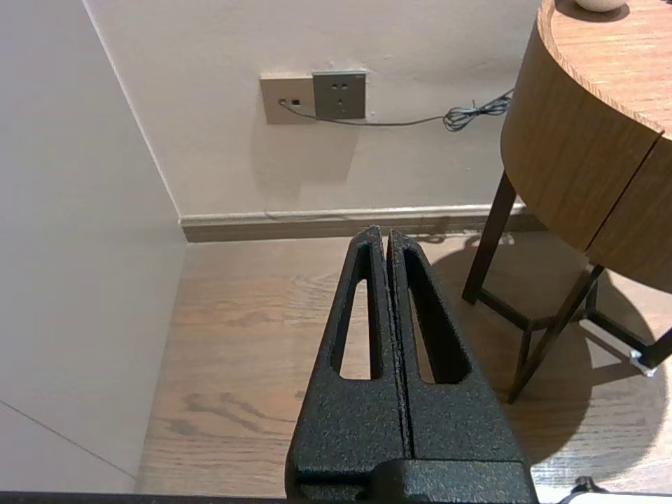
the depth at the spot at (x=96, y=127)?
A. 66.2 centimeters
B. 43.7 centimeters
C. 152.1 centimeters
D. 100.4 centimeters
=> A
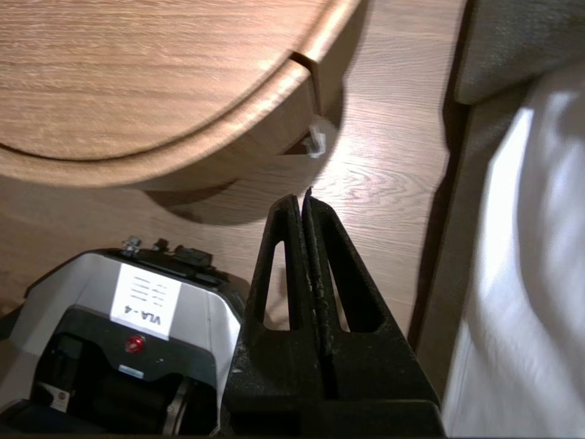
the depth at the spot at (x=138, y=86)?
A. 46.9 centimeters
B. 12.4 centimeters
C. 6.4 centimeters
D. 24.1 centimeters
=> D
